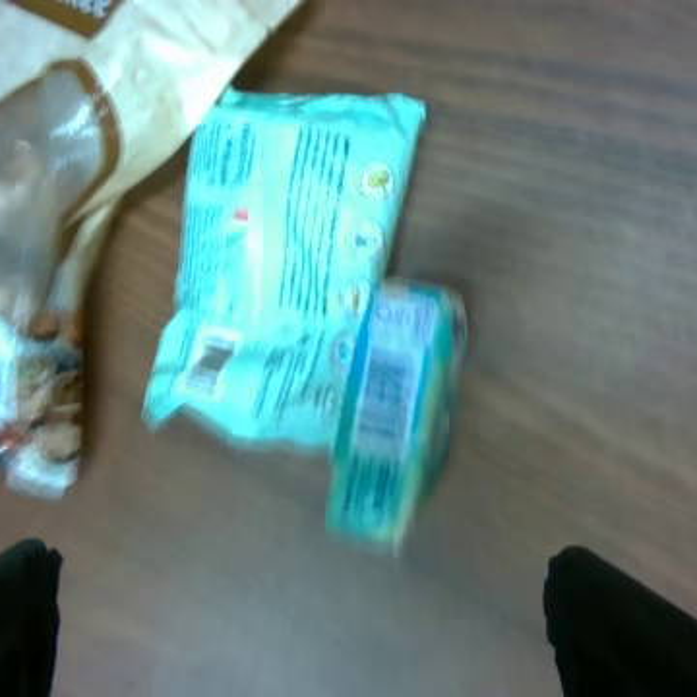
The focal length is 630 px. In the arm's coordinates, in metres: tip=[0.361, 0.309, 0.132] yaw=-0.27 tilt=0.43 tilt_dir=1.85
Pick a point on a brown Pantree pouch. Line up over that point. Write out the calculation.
Brown Pantree pouch: pixel (64, 88)
Going straight down, the gripper lands at: (390, 452)
Error right in the image: about -0.114 m
Error up in the image: about 0.114 m
Image right, in the arm's axes = (cos(yaw), sin(yaw)) = (cos(-0.27), sin(-0.27)) = (0.964, -0.267)
Image up, in the arm's axes = (-sin(yaw), cos(yaw)) = (0.267, 0.964)
Move = error right * image right + error up * image up = -0.114 * (0.964, -0.267) + 0.114 * (0.267, 0.964) = (-0.079, 0.140) m
Target = tip + move = (0.361, 0.309) + (-0.079, 0.140) = (0.282, 0.449) m
Distance to move = sqrt((-0.079)^2 + 0.140^2) = 0.161 m
Already lined up (within 0.02 m)? 0.161 >= 0.02, so no
